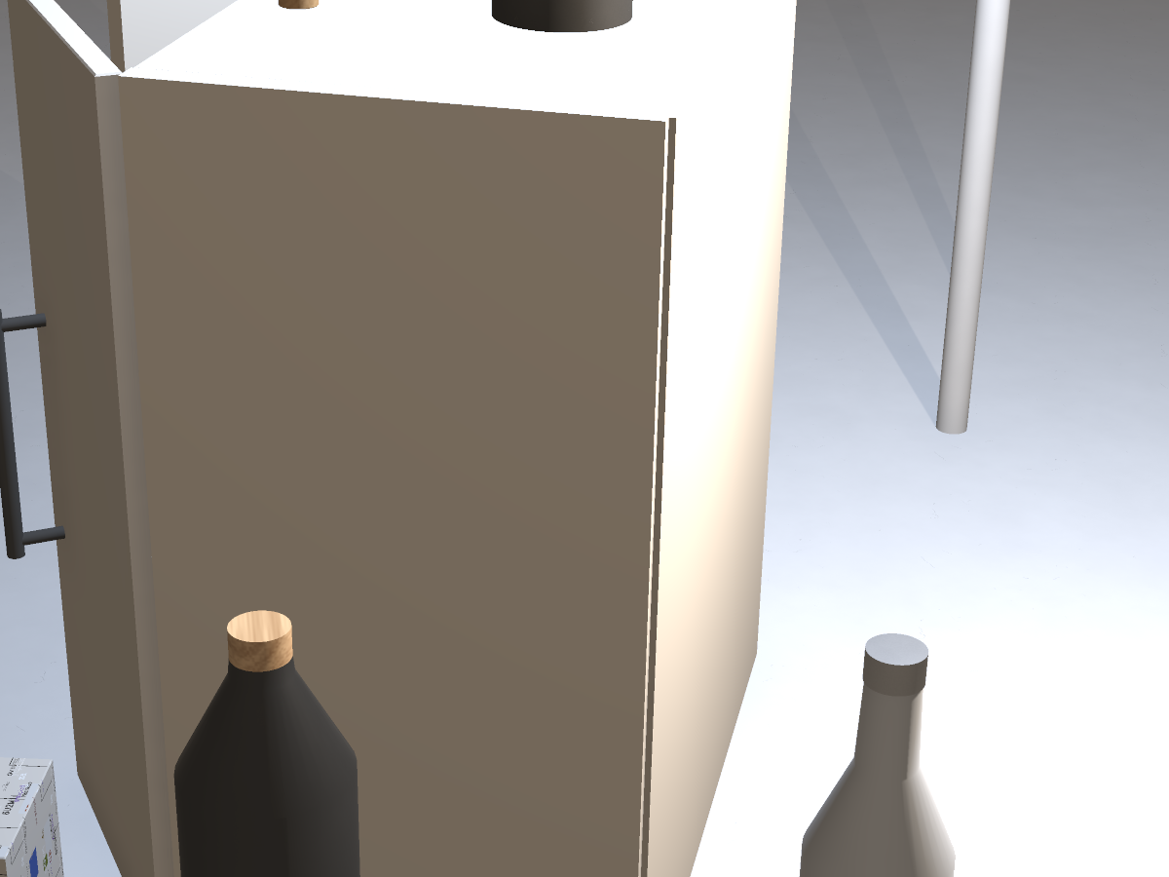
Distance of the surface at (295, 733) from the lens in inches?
41.0
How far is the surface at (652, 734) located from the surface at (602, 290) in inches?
9.9
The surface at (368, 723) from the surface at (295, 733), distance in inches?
5.8
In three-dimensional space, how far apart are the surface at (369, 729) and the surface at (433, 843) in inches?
3.0
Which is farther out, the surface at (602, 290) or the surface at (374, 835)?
surface at (374, 835)
